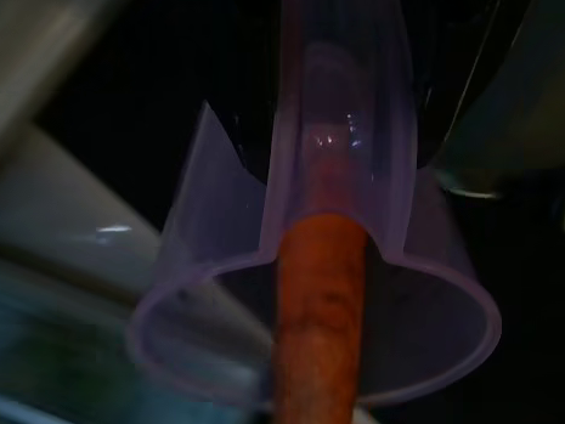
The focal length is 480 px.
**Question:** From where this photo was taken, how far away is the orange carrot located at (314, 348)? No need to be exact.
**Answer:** 9 centimeters.

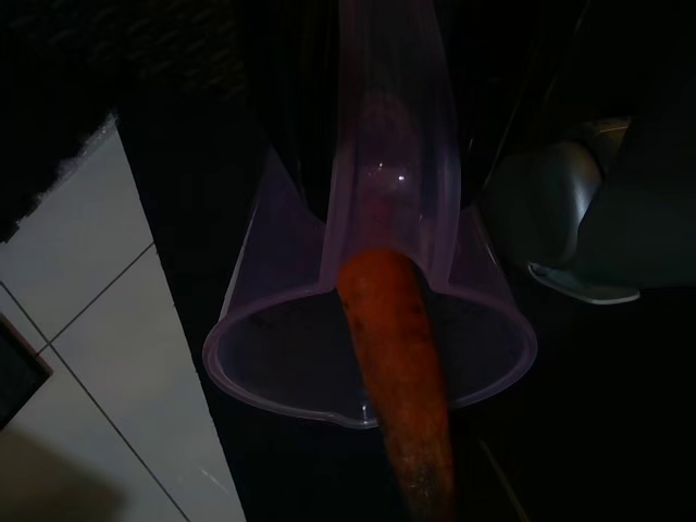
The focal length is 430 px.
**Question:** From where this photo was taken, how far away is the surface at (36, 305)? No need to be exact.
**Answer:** 65 centimeters.

